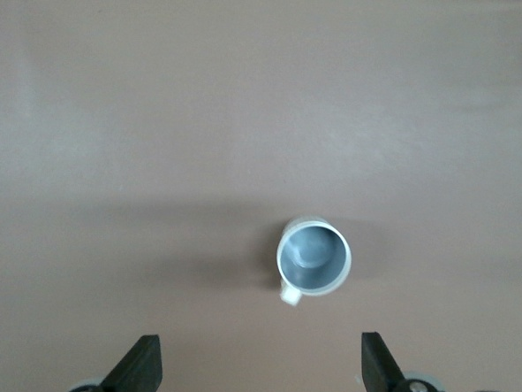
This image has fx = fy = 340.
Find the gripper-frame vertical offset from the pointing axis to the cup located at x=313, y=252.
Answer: Down 3.0 centimeters.
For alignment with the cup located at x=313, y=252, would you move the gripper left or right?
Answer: Right.
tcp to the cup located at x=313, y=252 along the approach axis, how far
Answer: 30.8 centimeters.
